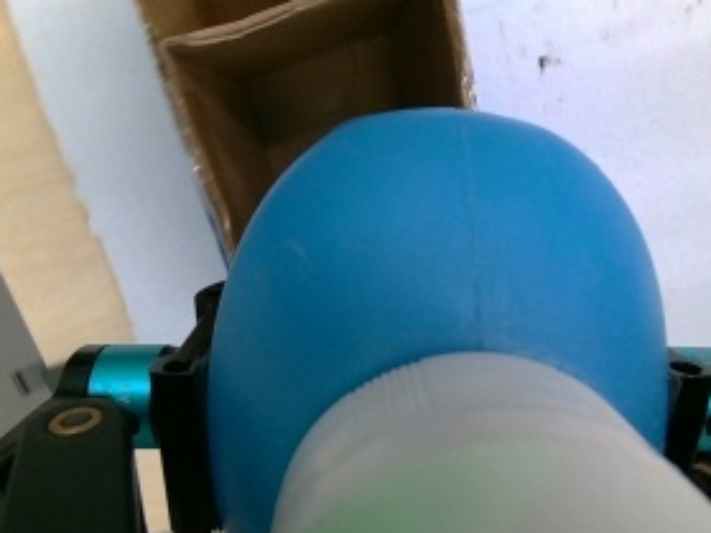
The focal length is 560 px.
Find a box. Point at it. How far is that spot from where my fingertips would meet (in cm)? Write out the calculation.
Where the fingertips would meet: pixel (404, 342), depth ≈ 11.4 cm
Box: pixel (342, 80), depth ≈ 33.5 cm
Ahead = object depth - fingertip depth = 33.5 - 11.4 = 22.1 cm
Right of the fingertips ≈ -1.8 cm
Down from the fingertips ≈ -14.4 cm
Total distance = √(ahead² + right² + down²) = √(22.1² + (-1.8)² + (-14.4)²) = 26.4 cm
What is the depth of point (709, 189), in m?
0.360
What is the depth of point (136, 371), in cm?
10.0
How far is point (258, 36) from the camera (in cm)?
19.7
